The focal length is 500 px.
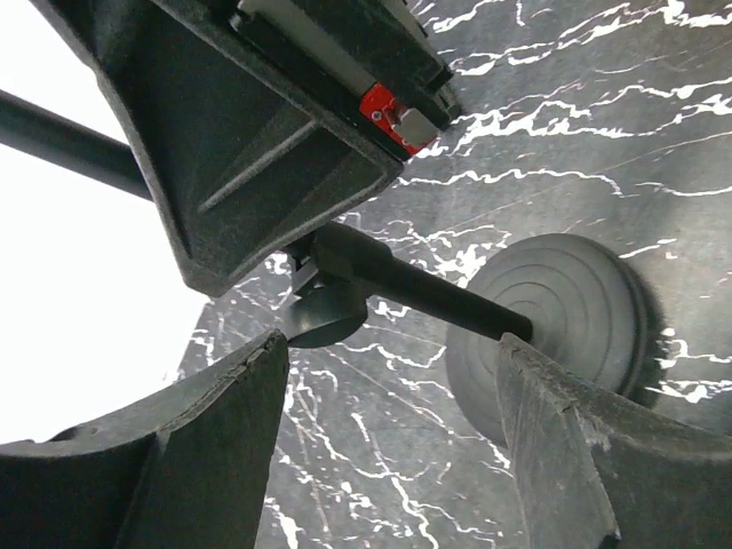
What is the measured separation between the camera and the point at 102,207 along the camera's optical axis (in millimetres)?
602

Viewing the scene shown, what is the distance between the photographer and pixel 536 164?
0.294 metres

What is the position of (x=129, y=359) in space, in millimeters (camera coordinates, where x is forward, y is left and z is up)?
(645, 298, -108)

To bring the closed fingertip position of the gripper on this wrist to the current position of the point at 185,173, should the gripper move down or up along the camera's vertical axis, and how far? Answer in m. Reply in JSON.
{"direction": "up", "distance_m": 0.044}

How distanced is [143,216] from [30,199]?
114mm

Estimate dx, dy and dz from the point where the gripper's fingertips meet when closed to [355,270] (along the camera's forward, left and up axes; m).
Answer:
(0.016, 0.011, 0.020)

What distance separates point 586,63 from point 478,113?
0.082 metres

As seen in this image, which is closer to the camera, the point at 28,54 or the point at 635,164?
the point at 635,164

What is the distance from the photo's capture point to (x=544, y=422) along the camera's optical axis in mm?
95

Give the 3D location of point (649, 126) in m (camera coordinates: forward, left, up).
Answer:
(0.243, -0.145, 0.076)

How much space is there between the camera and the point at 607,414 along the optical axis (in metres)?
0.078

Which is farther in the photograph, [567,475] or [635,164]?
[635,164]

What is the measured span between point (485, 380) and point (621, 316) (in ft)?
0.234

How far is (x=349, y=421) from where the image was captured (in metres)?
0.349

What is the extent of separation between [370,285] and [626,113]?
186mm

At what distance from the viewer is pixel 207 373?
0.348 feet

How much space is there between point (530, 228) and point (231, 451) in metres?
0.229

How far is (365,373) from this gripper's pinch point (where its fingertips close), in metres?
0.211

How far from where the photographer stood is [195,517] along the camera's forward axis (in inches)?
3.21

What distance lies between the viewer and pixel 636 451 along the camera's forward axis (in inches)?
2.30

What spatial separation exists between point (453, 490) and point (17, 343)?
549 millimetres

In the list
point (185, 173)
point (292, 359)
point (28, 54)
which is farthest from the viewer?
point (28, 54)

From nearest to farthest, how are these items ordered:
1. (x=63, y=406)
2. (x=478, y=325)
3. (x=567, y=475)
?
(x=567, y=475) < (x=478, y=325) < (x=63, y=406)

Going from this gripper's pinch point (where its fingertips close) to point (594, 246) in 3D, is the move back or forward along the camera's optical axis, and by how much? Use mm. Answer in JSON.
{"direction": "forward", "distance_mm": 84}

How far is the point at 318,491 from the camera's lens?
34.8 centimetres

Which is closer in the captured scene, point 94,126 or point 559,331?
point 559,331

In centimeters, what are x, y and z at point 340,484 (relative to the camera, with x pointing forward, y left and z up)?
(33.4, 1.7, -14.2)
